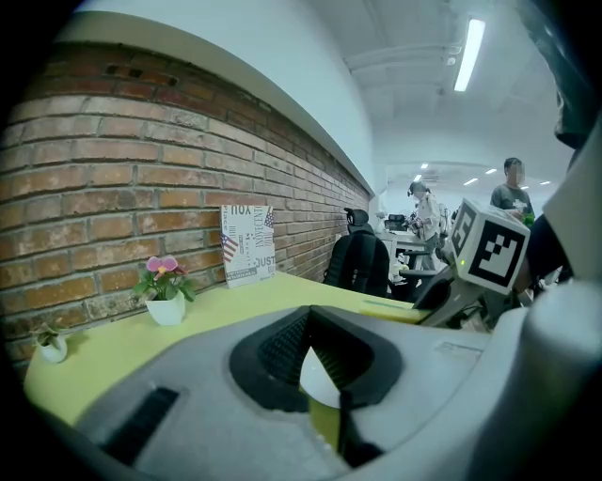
Prompt: From the camera's point of view, is the surface at 366,114 more than 410 centimetres away?
Options: No | Yes
Response: No

Prompt: How do the surface at 415,268 and the surface at 255,274 compare, which is closer to the camera?
Options: the surface at 415,268 | the surface at 255,274
Response: the surface at 255,274

Prompt: If you measured straight from the surface at 338,198 to the surface at 255,274 with a ruler, what would you get?
Options: 99.3 centimetres | 61.9 centimetres
Response: 99.3 centimetres

Prompt: depth of the surface at 360,161
Options: 219.2 centimetres | 129.9 centimetres
Response: 129.9 centimetres

